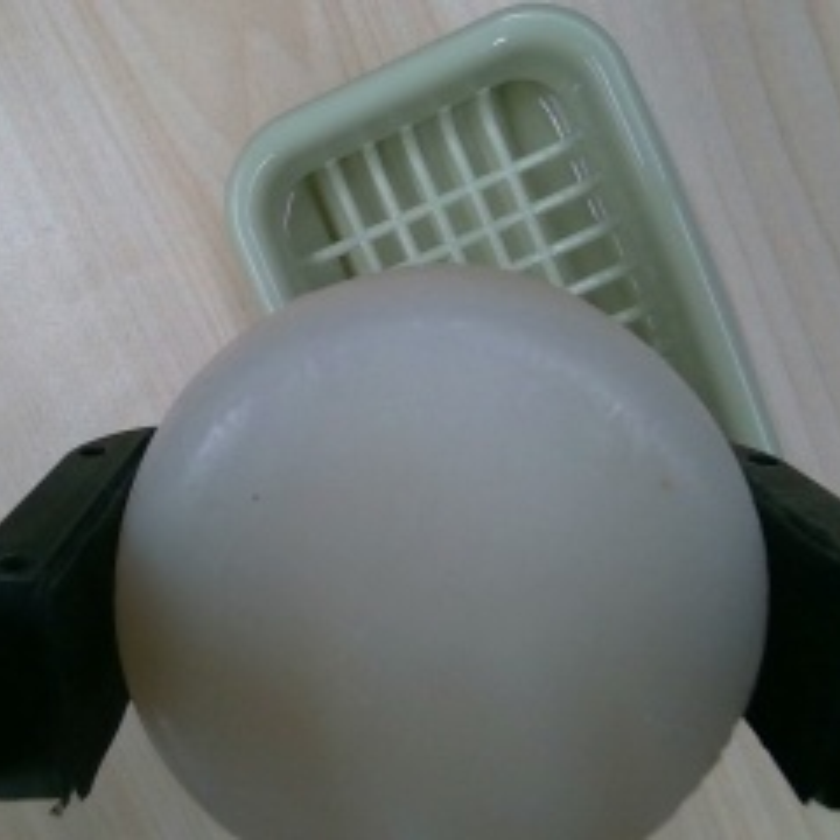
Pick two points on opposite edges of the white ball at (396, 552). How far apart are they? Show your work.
Actual size ≈ 6.2 cm
Edges: (120, 552), (761, 552)
Apparent size = 761 − 120 = 641 px
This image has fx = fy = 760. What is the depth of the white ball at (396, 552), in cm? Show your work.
Depth = focal length × actual size ÷ apparent size = 760 × 6.2 ÷ 641 = 7.4 cm
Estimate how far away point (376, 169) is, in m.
0.169
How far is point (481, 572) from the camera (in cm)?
6.9
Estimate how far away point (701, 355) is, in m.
0.157
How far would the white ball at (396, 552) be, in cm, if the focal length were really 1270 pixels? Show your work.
Depth = focal length × actual size ÷ apparent size = 1270 × 6.2 ÷ 641 = 12.3 cm
